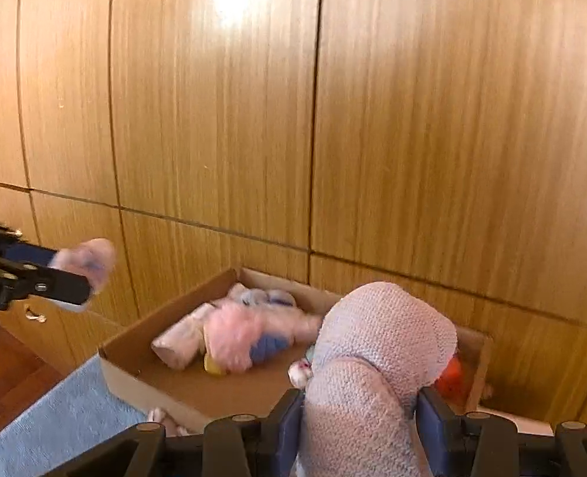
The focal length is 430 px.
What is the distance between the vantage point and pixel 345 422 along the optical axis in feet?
0.370

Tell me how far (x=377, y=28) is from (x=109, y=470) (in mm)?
386

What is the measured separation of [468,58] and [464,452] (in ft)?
1.096

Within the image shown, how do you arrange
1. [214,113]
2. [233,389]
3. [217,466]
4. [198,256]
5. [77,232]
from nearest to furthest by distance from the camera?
[217,466] < [233,389] < [214,113] < [198,256] < [77,232]

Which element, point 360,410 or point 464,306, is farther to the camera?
point 464,306

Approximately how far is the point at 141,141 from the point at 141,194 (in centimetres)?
7.7

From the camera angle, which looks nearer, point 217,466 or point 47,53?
point 217,466

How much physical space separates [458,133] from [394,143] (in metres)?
0.059

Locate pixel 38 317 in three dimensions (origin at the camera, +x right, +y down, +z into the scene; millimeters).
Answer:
(-679, 180, 995)

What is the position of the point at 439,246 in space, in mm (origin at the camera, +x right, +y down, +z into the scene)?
(135, 5, 392)

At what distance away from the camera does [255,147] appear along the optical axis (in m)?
0.467

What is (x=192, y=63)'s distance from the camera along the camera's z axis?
479 millimetres

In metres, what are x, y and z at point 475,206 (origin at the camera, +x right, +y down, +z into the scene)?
(0.160, -0.031, 0.364)

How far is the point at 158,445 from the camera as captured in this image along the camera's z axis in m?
0.081

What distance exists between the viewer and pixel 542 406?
0.380 metres

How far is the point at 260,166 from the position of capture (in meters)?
0.472

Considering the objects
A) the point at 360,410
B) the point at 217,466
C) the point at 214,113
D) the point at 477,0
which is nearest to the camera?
the point at 217,466

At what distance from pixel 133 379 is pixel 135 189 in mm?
339

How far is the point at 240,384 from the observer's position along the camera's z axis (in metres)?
0.383

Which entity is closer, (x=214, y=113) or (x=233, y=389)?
(x=233, y=389)

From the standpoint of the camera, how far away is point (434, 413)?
0.332 ft

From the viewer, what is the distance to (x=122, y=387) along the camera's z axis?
1.143 feet

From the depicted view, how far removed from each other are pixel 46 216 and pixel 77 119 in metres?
0.254
